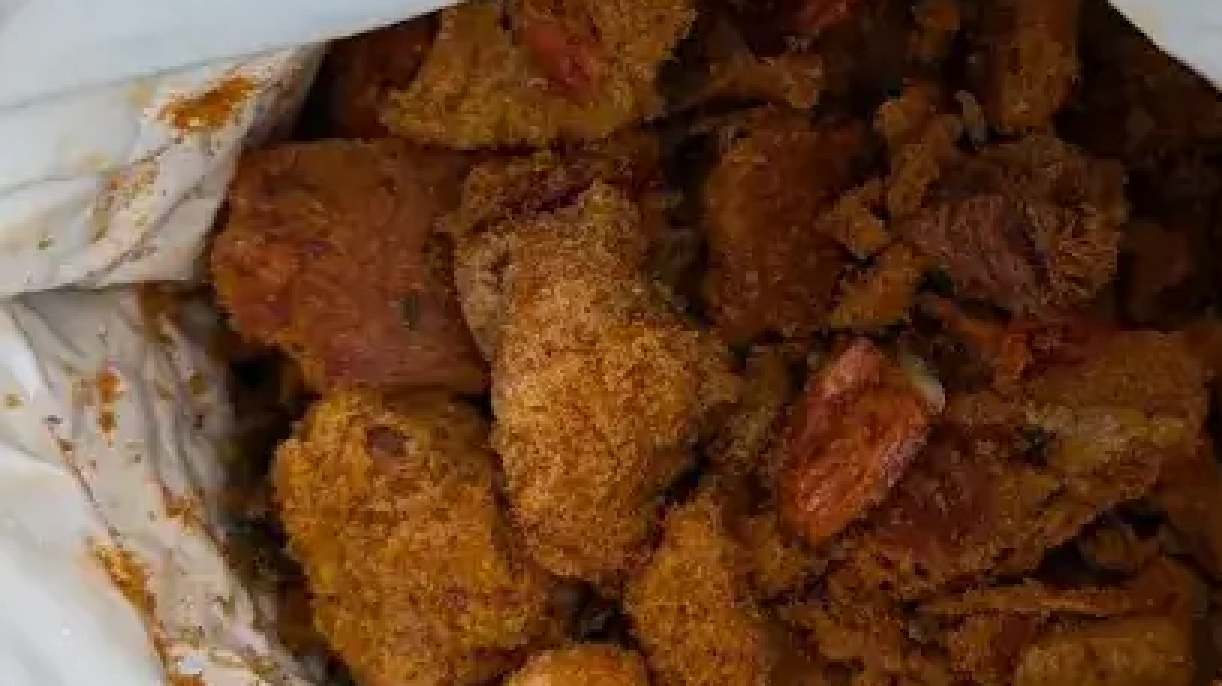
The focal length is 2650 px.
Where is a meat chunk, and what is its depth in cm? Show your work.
Pixel: (594, 386)
Endpoints: (588, 191), (600, 585)
Size in pixels = √((600 - 588)² + (585 - 191)²) = 394 px
True size ≈ 3.0 cm
Depth = focal length × true size / size in pixels = 2650 × 3.0 / 394 = 20.2 cm
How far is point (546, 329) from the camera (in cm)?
19.9
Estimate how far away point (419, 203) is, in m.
0.210
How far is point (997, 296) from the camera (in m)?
0.205
